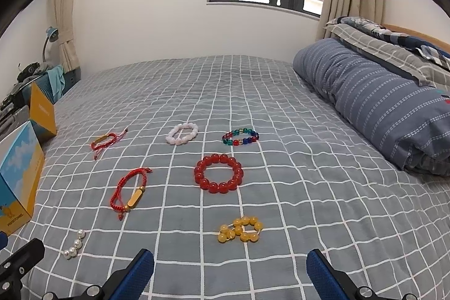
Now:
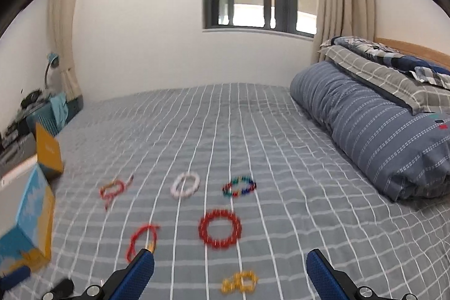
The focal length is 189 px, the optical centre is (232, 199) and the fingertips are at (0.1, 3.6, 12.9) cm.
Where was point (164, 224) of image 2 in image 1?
[156, 168]
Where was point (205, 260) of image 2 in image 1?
[200, 203]
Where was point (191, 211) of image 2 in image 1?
[186, 156]
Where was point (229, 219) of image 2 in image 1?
[229, 164]
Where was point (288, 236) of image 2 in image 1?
[295, 184]
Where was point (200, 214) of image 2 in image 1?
[196, 159]
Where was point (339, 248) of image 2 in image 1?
[350, 203]
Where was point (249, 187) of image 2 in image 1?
[251, 137]
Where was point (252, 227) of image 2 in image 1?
[255, 173]
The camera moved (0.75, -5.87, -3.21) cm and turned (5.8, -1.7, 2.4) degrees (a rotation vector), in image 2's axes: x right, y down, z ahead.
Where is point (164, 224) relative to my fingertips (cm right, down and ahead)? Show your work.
Same point in image 1: (156, 168)
Lens distortion: too large to triangulate
Estimated depth ≈ 31.6 cm
Right of the camera ≈ -12.0 cm
Down from the camera ≈ 4.5 cm
Offset = (right, down, depth) − fingertips = (-12.0, 4.5, 31.6) − (0.1, 3.6, 12.9) = (-12.1, 0.9, 18.7) cm
Between the fingers? no
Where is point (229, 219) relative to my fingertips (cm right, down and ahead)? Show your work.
Same point in image 1: (229, 164)
Lens distortion: small
Corrected for the turn = (229, 164) rotated by (-5.8, 1.7, -2.4) degrees = (234, 184)
Disparity in y = 184 − 219 = -35 px
Pixels from centre = 184 − 199 = -15 px
Depth = (focal length × move down − pixels from centre × move ahead) / disparity = (189 × (-5.87) − (-15) × (-3.21)) / (-35) = (-1109.43 − 48.15) / (-35) = -1157.58 / (-35) = 33.1 cm
Right of the camera = (x − centre x) × depth / focal length = (229 − 232) × 33.1 / 189 = -0.5 cm
Down from the camera = (y − centre y) × depth / focal length = (219 − 199) × 33.1 / 189 = 3.5 cm
Offset = (right, down, depth) − fingertips = (-0.5, 3.5, 33.1) − (0.1, 3.6, 12.9) = (-0.6, -0.1, 20.2) cm
Between the fingers? no
